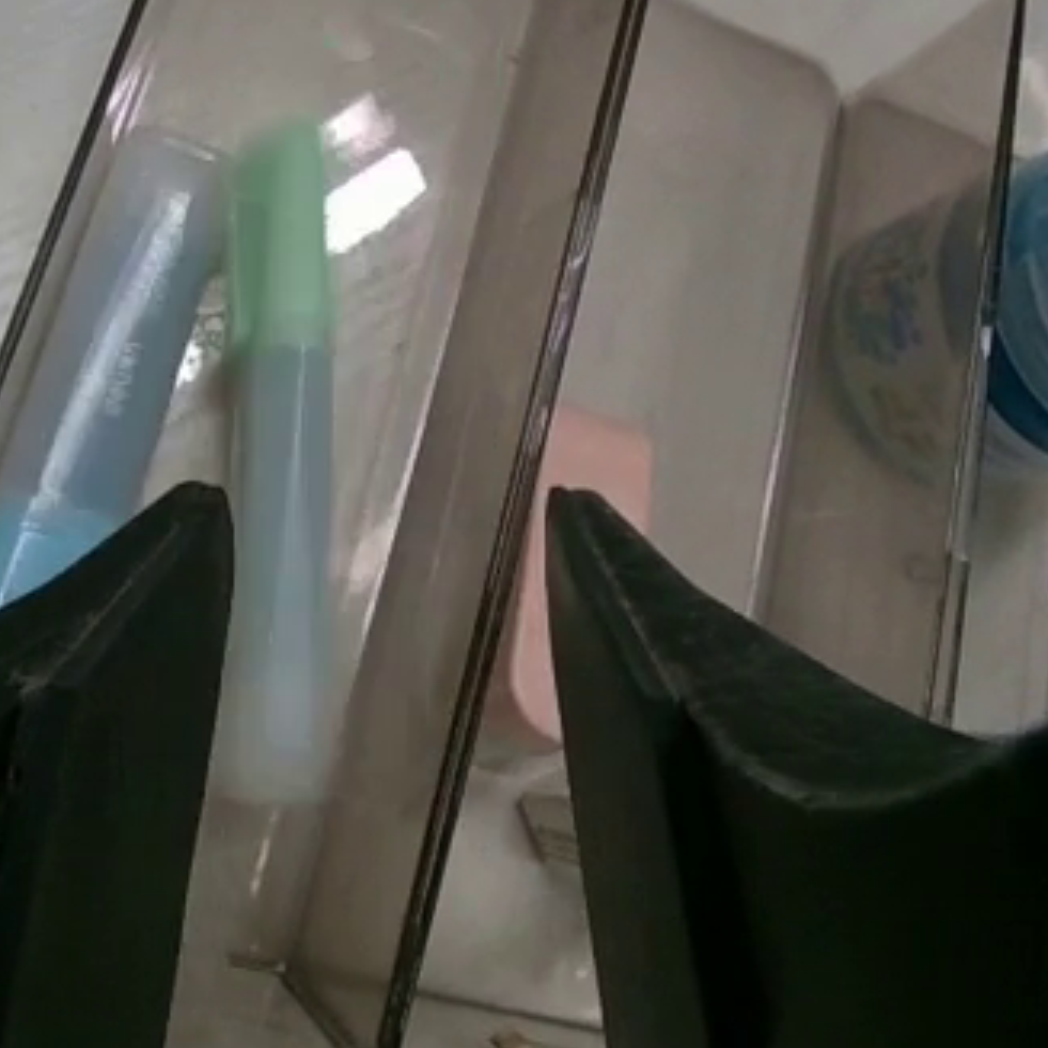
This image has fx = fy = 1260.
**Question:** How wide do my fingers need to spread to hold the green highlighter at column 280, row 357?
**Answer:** about 1.8 cm

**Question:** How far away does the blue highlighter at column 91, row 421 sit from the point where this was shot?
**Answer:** about 22.1 cm

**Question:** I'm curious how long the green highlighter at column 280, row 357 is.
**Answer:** about 12.9 cm

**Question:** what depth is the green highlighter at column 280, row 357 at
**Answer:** about 23.1 cm

